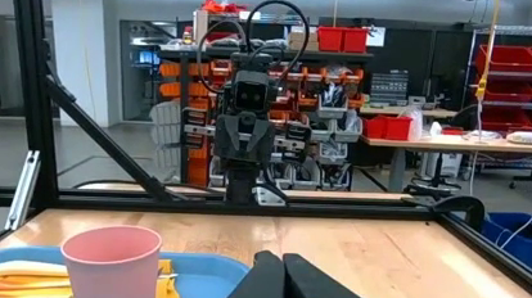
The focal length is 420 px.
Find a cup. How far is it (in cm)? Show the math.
Location: (103, 279)
Edges: (71, 284), (154, 292)
Apparent size = sqrt((154 - 71)**2 + (292 - 284)**2) = 83 px
True size ~ 6.8 cm
Distance = focal length * true size / apparent size = 420 * 6.8 / 83 = 34.4 cm
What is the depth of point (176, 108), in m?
2.85
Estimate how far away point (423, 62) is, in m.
3.90
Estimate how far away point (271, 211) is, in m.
0.78
